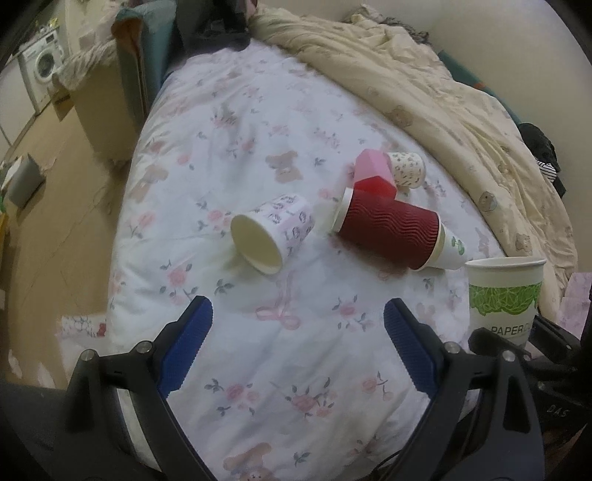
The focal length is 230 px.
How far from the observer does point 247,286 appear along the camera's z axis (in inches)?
9.14

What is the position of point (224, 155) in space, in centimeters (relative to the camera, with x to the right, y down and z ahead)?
(-10.6, -11.9, 30.6)

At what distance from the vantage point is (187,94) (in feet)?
1.081

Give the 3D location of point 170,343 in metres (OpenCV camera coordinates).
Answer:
(-0.050, 0.042, 0.072)

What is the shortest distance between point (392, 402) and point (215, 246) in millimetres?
276

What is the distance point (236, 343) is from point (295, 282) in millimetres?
93

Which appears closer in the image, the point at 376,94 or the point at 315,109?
the point at 315,109

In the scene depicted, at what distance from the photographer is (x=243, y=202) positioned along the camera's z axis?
0.924 feet

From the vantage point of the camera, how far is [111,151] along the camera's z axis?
2.067ft

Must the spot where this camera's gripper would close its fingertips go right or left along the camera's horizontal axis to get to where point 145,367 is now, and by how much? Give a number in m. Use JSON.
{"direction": "left", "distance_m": 0.053}

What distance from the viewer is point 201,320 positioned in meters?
0.103

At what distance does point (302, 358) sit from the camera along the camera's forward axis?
211 millimetres

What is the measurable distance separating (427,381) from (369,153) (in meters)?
0.328

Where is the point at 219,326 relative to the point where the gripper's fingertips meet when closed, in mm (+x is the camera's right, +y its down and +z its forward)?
(-76, 52, 72)

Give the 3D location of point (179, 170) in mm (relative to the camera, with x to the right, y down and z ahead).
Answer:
(-155, -89, 262)

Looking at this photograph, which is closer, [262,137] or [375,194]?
[375,194]

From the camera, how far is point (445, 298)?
29.3cm

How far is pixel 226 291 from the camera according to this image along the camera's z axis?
222 mm

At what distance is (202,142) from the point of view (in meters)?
0.301

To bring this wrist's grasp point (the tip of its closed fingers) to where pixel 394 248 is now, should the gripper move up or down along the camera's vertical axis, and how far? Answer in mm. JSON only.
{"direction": "up", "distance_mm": 21}

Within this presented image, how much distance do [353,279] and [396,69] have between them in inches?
29.73

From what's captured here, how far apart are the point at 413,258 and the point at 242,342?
215 mm

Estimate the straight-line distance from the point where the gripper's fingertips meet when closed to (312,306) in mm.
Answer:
122

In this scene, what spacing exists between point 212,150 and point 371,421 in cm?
41.1

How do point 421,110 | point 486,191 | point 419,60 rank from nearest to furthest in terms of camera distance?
point 486,191 < point 421,110 < point 419,60

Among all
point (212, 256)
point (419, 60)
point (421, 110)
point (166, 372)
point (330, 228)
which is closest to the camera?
point (166, 372)
